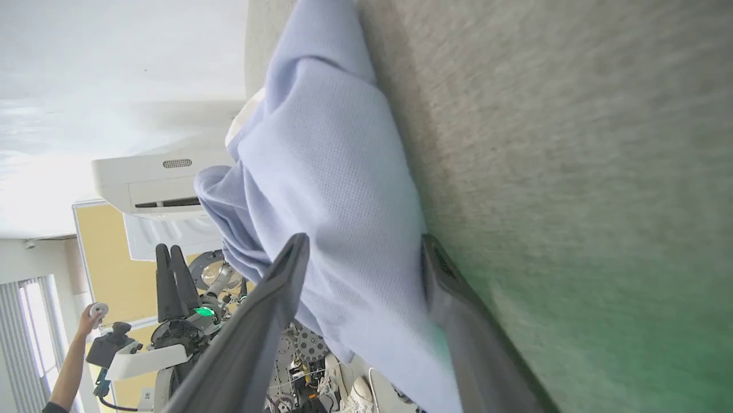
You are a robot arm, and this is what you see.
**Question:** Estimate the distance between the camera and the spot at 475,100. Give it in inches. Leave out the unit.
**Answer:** 3.3

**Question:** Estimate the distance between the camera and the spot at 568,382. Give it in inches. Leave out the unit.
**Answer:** 3.1

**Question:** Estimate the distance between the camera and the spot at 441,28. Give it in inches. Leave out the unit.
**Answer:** 3.4

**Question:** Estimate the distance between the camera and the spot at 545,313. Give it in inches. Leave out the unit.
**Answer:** 3.1

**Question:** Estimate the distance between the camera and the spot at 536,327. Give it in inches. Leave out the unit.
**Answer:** 3.3

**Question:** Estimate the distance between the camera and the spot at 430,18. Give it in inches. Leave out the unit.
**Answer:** 3.5

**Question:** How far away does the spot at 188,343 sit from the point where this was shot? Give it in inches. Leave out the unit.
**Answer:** 11.1

